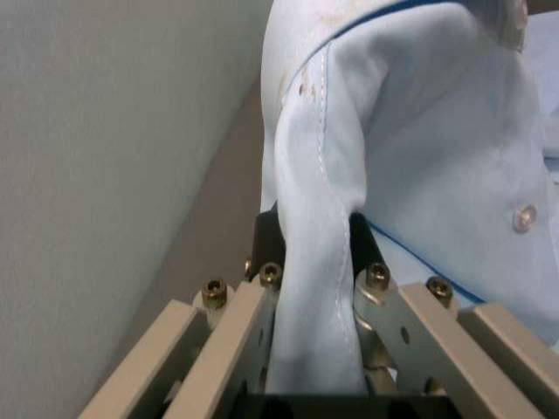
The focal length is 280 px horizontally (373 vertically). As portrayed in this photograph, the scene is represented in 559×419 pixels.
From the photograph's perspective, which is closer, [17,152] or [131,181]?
[17,152]

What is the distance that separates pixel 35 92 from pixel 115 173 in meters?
0.127

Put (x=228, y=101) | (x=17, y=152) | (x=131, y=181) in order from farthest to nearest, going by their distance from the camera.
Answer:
(x=228, y=101)
(x=131, y=181)
(x=17, y=152)

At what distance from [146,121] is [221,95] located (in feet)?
0.647

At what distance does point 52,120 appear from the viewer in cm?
37.7

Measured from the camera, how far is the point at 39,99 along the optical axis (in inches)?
14.28

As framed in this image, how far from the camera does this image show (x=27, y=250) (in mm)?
366

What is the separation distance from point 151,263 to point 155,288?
36 millimetres

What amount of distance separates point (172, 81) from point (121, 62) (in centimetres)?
9.7

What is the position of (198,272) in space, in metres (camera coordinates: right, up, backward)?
(-0.136, -0.080, -0.496)

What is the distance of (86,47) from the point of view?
405mm

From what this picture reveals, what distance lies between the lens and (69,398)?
0.427m

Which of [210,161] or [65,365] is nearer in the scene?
[65,365]

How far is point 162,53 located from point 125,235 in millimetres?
252

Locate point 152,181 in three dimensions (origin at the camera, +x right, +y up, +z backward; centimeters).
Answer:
(-22.4, 4.1, -51.1)

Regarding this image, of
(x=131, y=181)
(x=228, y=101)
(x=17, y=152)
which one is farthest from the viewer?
(x=228, y=101)

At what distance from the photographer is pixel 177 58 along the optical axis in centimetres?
54.1

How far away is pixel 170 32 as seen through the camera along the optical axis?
0.525 m

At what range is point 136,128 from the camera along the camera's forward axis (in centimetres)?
47.9

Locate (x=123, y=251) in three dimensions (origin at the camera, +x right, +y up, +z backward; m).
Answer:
(-0.258, -0.051, -0.477)

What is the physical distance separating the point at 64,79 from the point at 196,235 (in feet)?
0.881

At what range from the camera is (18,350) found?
1.210 feet
